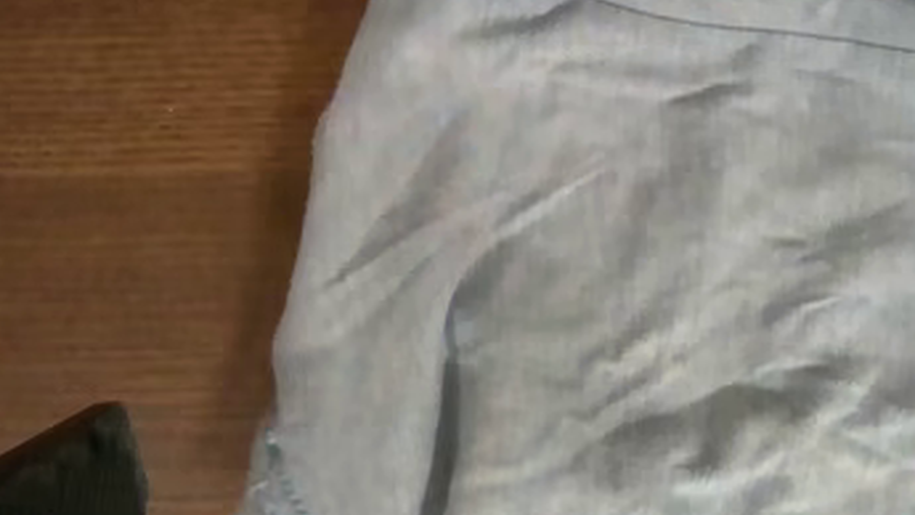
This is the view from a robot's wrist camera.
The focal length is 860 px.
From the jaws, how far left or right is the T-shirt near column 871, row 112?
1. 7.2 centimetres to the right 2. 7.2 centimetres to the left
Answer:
1
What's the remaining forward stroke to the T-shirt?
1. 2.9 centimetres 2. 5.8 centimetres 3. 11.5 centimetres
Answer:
3
